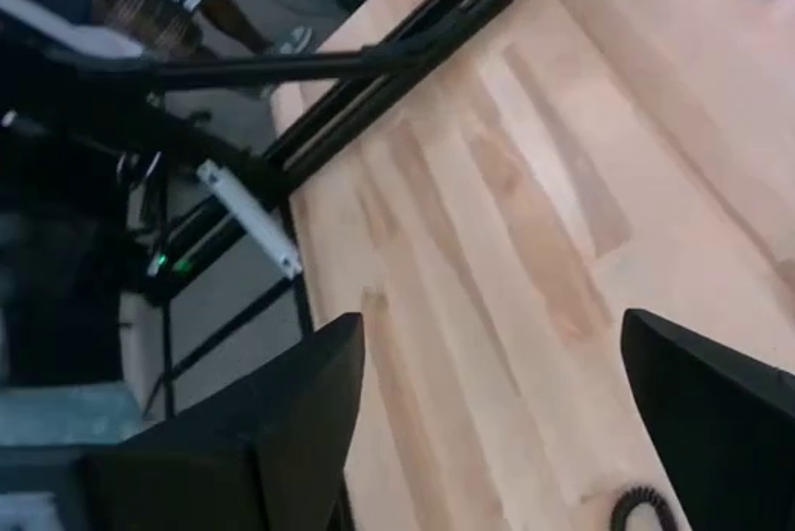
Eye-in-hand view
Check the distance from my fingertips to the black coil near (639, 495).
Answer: 25.7 cm
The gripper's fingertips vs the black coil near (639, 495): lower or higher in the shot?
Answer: higher
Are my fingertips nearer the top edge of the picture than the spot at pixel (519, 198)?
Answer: no
